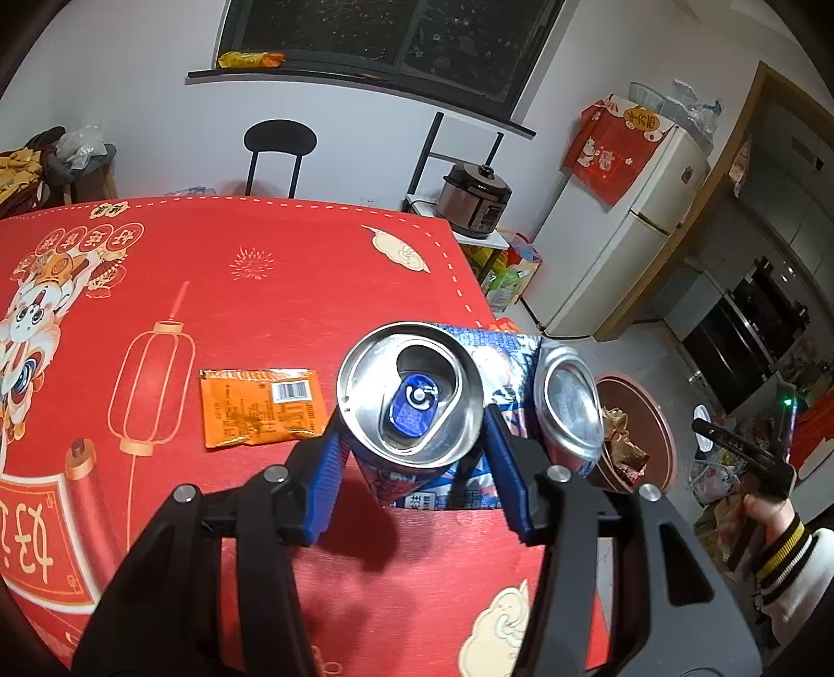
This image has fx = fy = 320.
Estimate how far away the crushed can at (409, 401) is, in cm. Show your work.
Physical size ≈ 5.2 cm
Edge pixels: (373, 331), (445, 470)
Apparent size = √((445 - 373)² + (470 - 331)²) = 157 px
Distance from the camera = focal length × physical size / apparent size = 320 × 5.2 / 157 = 10.6 cm
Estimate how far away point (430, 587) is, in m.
0.201
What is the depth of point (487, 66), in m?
1.121
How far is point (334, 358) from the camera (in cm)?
33.0
